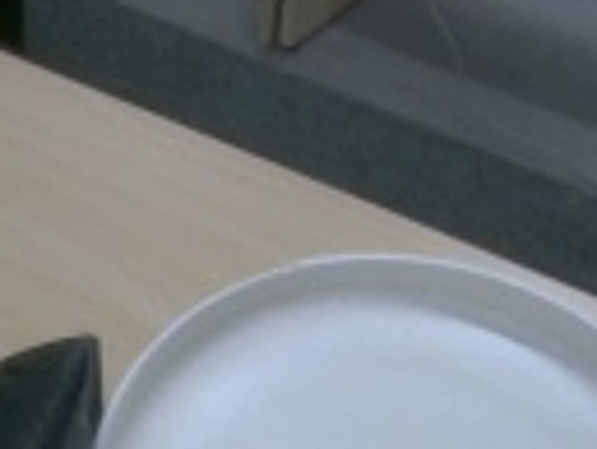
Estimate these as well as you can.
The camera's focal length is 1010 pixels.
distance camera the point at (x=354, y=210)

0.45 m

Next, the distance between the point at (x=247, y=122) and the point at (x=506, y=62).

0.55 m

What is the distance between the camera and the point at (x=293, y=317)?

0.09 m

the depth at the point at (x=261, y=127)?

1.64 m

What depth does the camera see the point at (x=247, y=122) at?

1.65 m

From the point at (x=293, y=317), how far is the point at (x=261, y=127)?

1.56 m

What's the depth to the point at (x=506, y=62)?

1.90 m

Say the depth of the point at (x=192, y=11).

1.90 m

